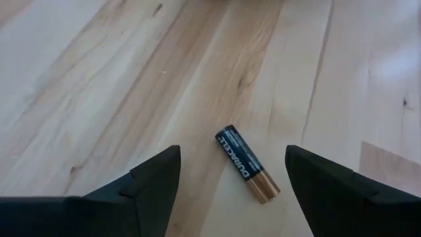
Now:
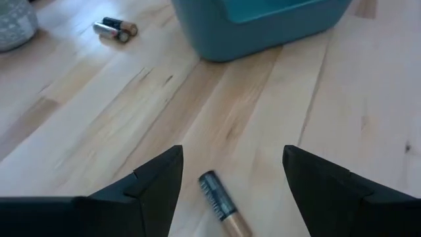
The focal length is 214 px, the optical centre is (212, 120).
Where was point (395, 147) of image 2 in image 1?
[395, 101]
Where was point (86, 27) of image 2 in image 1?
out of view
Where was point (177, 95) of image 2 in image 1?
[172, 31]
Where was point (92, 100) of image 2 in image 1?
[49, 27]
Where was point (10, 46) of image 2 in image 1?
out of view
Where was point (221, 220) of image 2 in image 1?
[245, 180]
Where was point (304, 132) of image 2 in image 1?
[317, 83]
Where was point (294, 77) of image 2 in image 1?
[304, 21]
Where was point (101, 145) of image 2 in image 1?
[78, 91]
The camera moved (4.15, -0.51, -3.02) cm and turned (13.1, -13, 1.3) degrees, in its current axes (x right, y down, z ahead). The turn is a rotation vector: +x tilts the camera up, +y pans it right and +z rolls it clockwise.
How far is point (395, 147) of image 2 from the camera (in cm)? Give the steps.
In image 1: (395, 101)
Lens distortion: small
Corrected for the turn = (395, 101) rotated by (-13.1, 13, -1.3) degrees = (502, 146)
Shift in x = 502 - 395 = 107 px
Pixels from centre = 502 - 212 = 290 px
Depth = (focal length × move right - pixels from centre × move ahead) / shift = (214 × 4.15 - 290 × (-3.02)) / 107 = (888.1 - (-875.8)) / 107 = 1763.9 / 107 = 16.5 cm
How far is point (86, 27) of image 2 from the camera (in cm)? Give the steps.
In image 1: out of view, so can't triangulate
Depth by eye ≈ 28.7 cm
